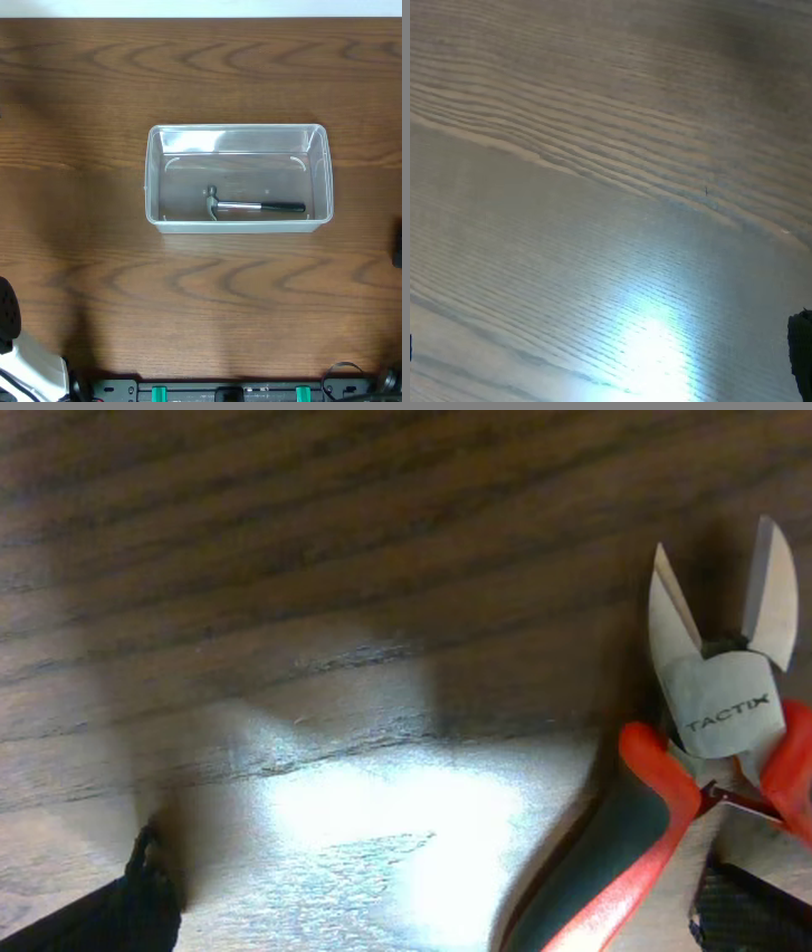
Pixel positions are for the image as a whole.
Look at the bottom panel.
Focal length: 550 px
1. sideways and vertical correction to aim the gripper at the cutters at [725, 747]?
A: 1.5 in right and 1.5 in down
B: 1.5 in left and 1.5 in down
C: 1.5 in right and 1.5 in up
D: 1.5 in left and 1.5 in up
C: 1.5 in right and 1.5 in up
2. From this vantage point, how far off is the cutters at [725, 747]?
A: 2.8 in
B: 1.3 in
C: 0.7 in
A: 2.8 in
